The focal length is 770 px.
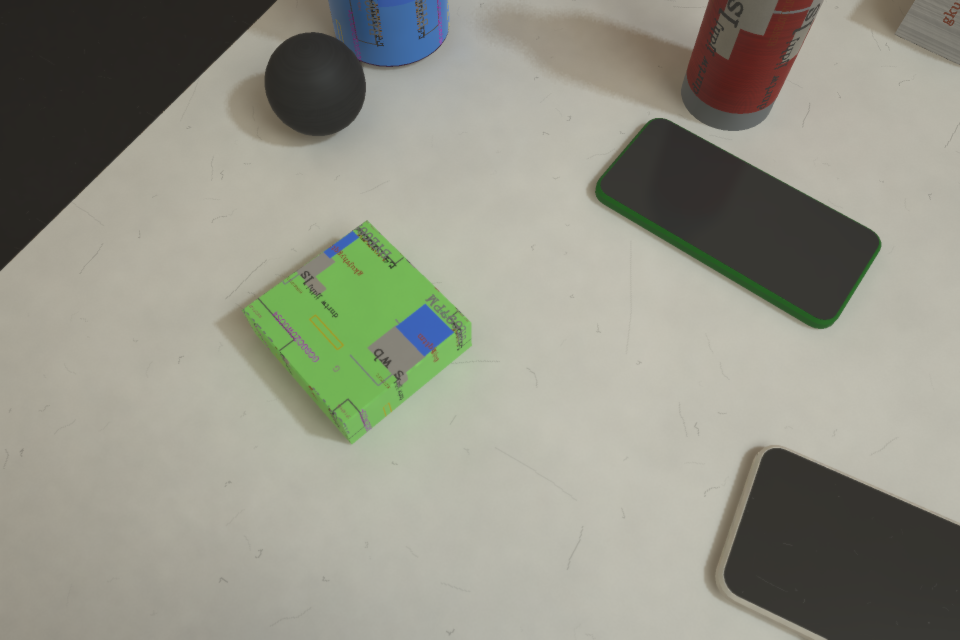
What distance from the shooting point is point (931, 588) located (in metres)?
0.34

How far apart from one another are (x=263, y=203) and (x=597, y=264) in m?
0.19

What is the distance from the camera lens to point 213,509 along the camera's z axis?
0.36 m

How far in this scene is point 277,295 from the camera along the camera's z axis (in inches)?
14.98

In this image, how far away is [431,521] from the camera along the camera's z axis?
0.36 metres

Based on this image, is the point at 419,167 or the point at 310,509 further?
the point at 419,167

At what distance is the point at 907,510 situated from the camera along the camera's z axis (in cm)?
35.3

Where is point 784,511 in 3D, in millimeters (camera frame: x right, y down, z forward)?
(139, 87, 353)

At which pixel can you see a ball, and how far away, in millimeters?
[315, 84], 416 millimeters

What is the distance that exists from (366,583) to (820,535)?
0.20 m

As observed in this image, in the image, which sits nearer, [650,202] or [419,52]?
[650,202]

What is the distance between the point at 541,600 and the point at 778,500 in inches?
4.64

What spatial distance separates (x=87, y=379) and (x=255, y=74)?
214 mm

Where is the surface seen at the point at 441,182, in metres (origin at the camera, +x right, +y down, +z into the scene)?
(-0.022, -0.079, 0.447)

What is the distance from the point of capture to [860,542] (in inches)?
13.63

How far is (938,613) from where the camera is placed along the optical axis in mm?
333

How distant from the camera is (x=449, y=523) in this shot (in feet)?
1.18

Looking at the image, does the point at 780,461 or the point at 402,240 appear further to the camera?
the point at 402,240
